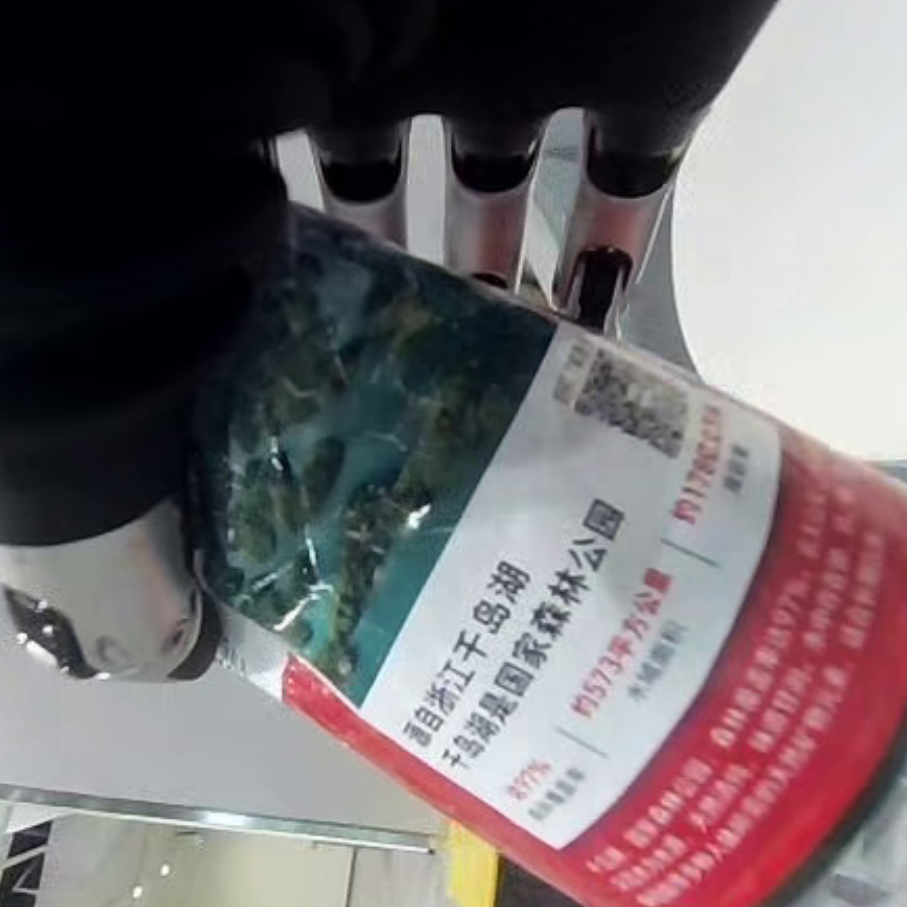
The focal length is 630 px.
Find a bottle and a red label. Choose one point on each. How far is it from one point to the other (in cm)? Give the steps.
Bottle: pixel (736, 686), depth ≈ 6.7 cm
Red label: pixel (759, 784), depth ≈ 6.7 cm
Offset across the image ≈ 1.1 cm
Depth offset = 6.7 − 6.7 = 0.0 cm
Distance = √(offset across the image² + depth offset²) = √(1.1² + 0.0²) = 1.1 cm
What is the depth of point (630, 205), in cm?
11.2
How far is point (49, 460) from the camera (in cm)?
5.7
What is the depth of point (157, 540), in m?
0.07
